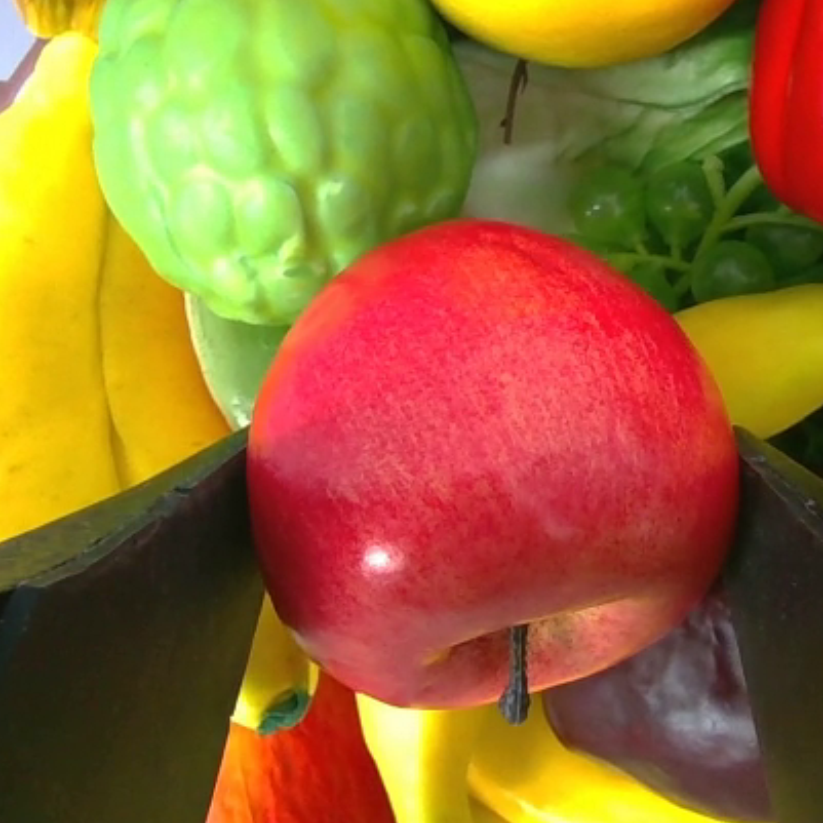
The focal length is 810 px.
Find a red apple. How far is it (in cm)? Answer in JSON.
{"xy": [493, 450], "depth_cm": 10.4}
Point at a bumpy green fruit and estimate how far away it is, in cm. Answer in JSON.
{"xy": [284, 107], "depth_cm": 12.9}
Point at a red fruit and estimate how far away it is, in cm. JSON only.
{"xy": [306, 780], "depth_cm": 19.4}
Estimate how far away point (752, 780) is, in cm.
15.6
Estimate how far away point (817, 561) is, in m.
0.096
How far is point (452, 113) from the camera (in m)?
0.155
